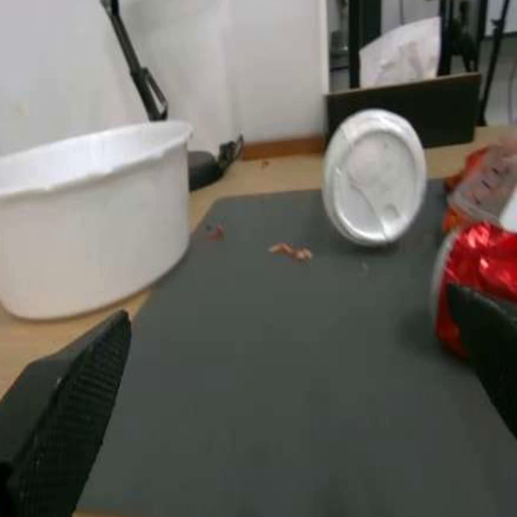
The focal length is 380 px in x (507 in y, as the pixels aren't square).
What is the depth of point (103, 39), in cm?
74.0
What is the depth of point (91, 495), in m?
0.187
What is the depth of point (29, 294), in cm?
31.6
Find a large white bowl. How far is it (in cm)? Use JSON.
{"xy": [70, 224], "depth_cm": 29.0}
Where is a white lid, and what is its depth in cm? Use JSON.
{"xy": [375, 163], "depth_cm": 31.5}
